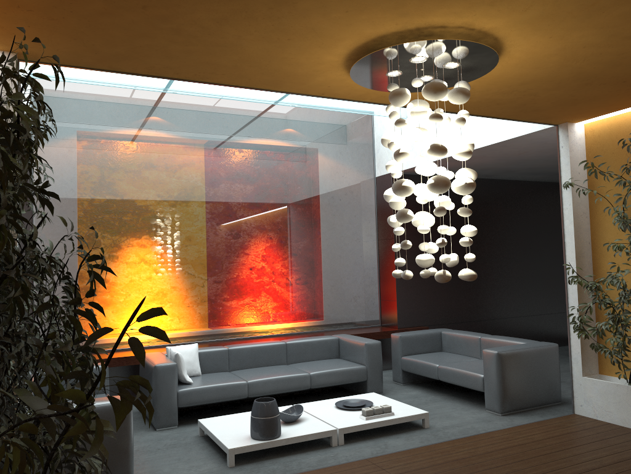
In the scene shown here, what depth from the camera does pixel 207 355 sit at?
6433 millimetres

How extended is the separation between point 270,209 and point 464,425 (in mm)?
4123

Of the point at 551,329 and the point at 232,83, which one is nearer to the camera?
the point at 232,83

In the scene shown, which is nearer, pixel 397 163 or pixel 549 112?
pixel 397 163

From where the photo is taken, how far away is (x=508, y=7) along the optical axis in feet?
9.95

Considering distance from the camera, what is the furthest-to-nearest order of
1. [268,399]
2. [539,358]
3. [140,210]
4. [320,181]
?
[320,181], [140,210], [539,358], [268,399]

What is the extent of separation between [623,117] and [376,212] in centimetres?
413

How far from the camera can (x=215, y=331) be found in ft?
24.9

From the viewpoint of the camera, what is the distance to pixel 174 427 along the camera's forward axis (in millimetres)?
5578

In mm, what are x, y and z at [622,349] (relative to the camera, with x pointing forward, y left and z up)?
(5108, -2871, -1051)

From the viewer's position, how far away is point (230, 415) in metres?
5.45

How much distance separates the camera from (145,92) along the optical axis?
24.2ft

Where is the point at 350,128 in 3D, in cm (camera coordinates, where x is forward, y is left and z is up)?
(877, -56, 174)

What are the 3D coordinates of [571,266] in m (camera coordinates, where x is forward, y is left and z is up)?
(5.29, -2.48, -0.29)

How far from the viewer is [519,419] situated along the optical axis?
5.47 m

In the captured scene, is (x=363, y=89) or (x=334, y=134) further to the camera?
(x=334, y=134)

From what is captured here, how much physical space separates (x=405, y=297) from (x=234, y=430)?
4.20 m

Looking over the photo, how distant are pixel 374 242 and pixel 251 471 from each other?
506 cm

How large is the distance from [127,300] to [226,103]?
3.08 m

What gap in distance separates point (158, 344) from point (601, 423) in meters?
5.24

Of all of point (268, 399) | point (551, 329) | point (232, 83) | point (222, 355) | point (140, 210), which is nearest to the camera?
point (232, 83)

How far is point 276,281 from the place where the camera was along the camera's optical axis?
8047mm

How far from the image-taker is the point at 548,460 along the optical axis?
14.2 feet
